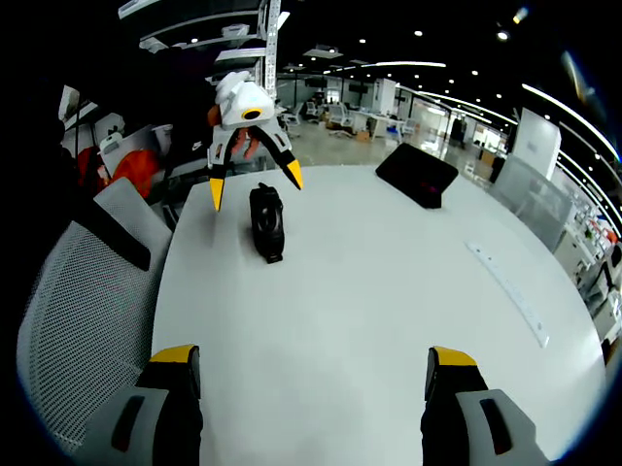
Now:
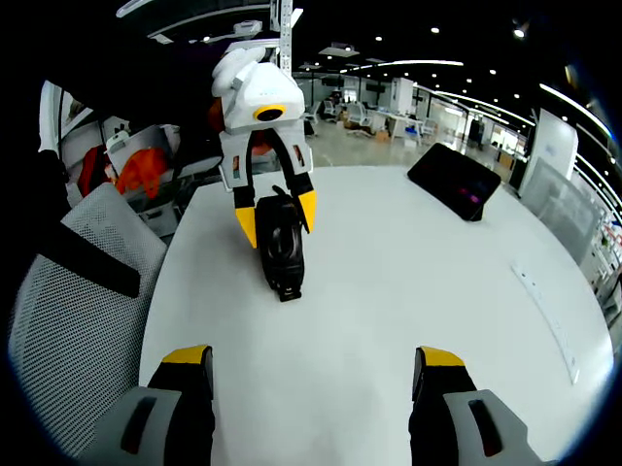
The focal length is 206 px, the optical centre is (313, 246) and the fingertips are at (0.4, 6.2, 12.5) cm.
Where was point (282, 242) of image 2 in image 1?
[268, 217]
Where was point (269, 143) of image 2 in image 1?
[256, 136]
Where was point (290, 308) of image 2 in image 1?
[274, 268]
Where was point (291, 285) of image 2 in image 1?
[274, 251]
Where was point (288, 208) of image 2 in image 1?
[272, 195]
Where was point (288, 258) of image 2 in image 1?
[272, 230]
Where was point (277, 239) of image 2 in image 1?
[265, 215]
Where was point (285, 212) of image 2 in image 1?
[270, 197]
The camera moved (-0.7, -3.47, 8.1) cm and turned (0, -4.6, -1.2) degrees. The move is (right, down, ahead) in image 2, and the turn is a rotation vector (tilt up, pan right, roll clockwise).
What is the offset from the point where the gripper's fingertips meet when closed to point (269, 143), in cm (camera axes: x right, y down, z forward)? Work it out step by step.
Same point in image 1: (256, 136)
Lens distortion: too large to triangulate
Depth by eye: about 21.4 cm
Right of the camera: about -5.1 cm
Down from the camera: about -12.1 cm
From the fingertips = (right, down, depth) - fingertips = (-5.1, -12.1, 21.4) - (0.4, 6.2, 12.5) = (-5.5, -18.3, 8.9) cm
If I closed now, would that point be between the fingertips? no
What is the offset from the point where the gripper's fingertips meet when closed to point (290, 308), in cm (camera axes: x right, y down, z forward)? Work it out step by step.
Same point in image 1: (274, 268)
Lens distortion: small
Corrected for the turn = (274, 268) rotated by (0, 4.6, 1.2) degrees = (290, 267)
Parallax in y = 267 - 308 = -41 px
Pixels from centre = 267 - 246 = 21 px
Depth = (focal length * move down - pixels from centre * move ahead) / parallax = (206 * (-3.47) - 21 * 8.1) / (-41) = (-714.82 - 170.1) / (-41) = -884.92 / (-41) = 21.6 cm
Right of the camera: about -2.6 cm
Down from the camera: about 6.7 cm
From the fingertips = (right, down, depth) - fingertips = (-2.6, 6.7, 21.6) - (0.4, 6.2, 12.5) = (-3.0, 0.5, 9.1) cm
If I closed now, would that point be between the fingertips? no
